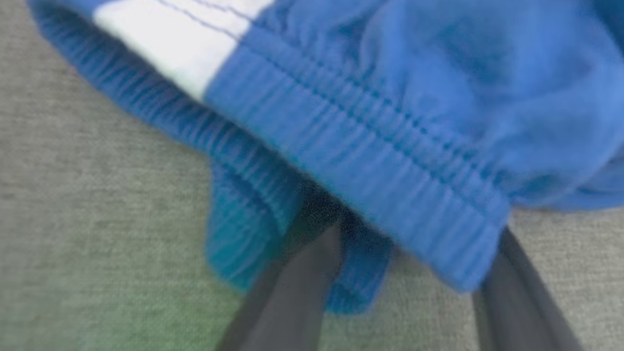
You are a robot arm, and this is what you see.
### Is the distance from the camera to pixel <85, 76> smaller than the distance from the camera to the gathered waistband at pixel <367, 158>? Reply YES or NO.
NO

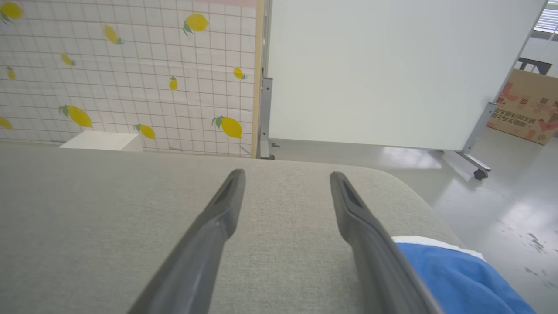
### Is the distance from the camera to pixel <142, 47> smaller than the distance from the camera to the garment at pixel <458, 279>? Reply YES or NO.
NO

